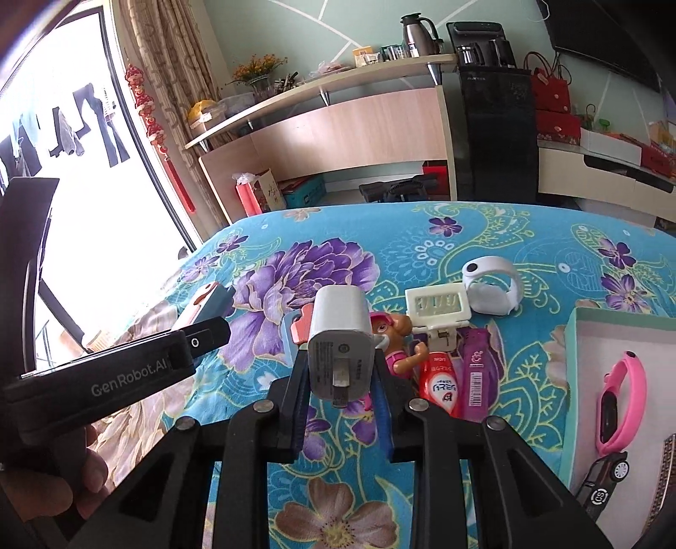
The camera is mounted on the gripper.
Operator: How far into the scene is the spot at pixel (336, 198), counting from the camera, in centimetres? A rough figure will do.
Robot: Approximately 163 cm.
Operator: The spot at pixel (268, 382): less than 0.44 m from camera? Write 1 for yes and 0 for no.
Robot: 1
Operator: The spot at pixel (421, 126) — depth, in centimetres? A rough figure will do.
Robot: 106 cm from the camera.
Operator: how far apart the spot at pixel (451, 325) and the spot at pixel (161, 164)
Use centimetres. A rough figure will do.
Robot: About 157 cm.
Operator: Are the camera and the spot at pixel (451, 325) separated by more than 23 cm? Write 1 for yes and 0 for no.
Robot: 0
